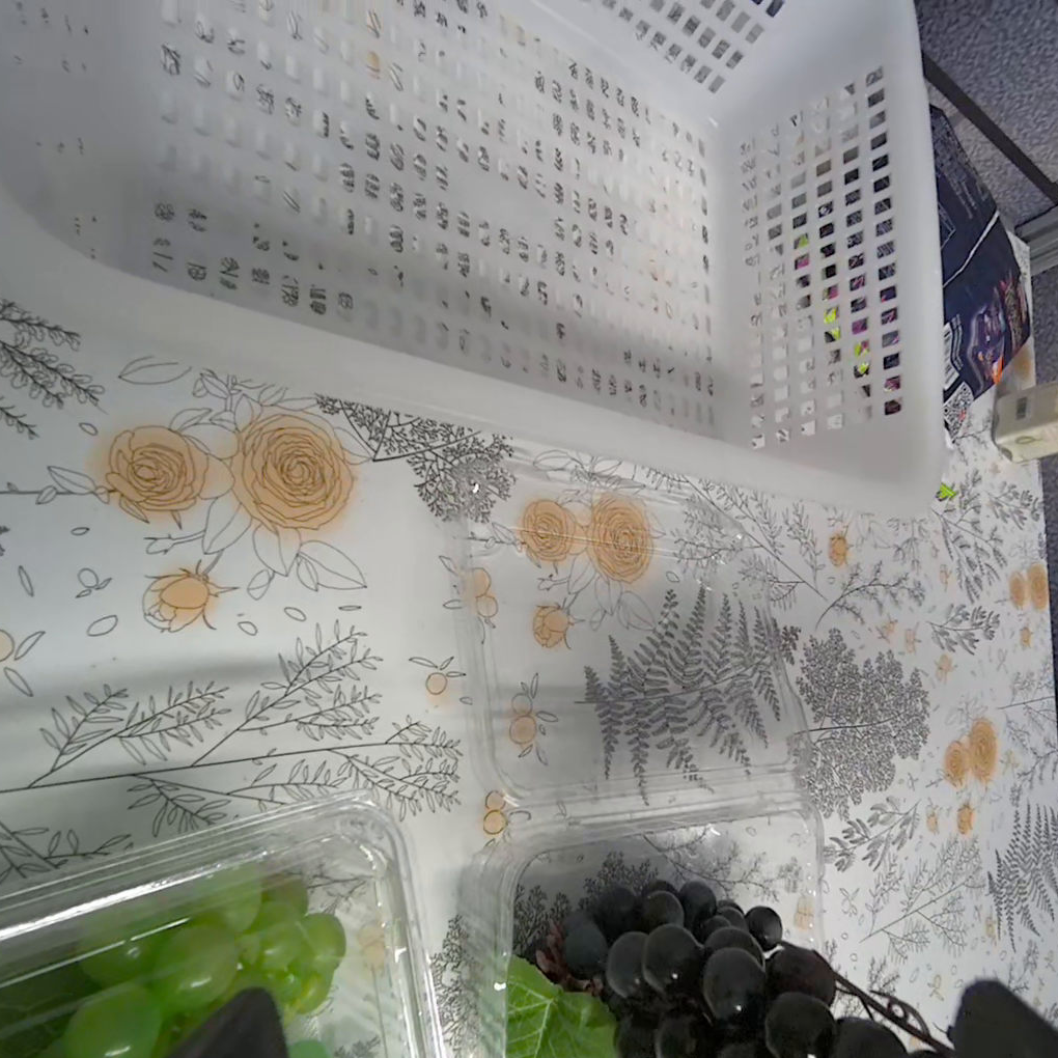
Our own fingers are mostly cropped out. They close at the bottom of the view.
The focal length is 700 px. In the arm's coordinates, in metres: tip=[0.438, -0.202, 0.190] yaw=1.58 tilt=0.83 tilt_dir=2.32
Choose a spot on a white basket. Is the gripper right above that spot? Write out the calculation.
White basket: at (575, 222)
Going straight down, the gripper lands at: (282, 809)
Gap right in the image ≈ 0.116 m
Gap up in the image ≈ 0.224 m
Image right, in the arm's axes = (cos(yaw), sin(yaw)) = (cos(1.58), sin(1.58)) = (-0.009, 1.000)
Image up, in the arm's axes = (-sin(yaw), cos(yaw)) = (-1.000, -0.009)
Move = gap right · image right + gap up · image up = 0.116 · (-0.009, 1.000) + 0.224 · (-1.000, -0.009) = (-0.225, 0.114) m
New position = tip + move = (0.438, -0.202) + (-0.225, 0.114) = (0.213, -0.088) m
Distance to move = √((-0.225)² + 0.114²) = 0.252 m
Lined up (within 0.02 m)? 0.252 ≥ 0.02, so no
